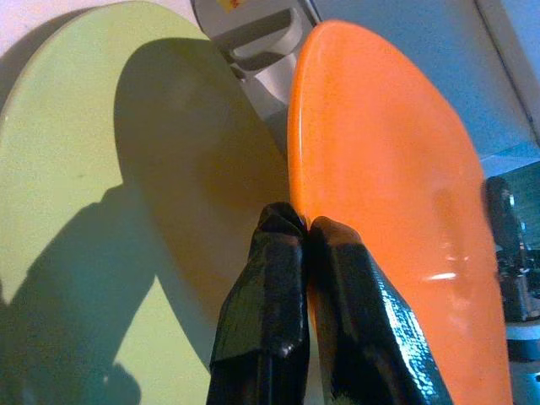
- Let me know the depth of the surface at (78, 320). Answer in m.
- Somewhere near 0.097 meters.
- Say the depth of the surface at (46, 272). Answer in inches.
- Maybe 3.6 inches.
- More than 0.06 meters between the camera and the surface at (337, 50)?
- Yes.
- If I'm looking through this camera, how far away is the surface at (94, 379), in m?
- Roughly 0.096 meters from the viewpoint.
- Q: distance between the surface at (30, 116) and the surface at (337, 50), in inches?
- Estimated: 4.4 inches.
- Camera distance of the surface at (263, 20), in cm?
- Estimated at 23.9 centimeters.
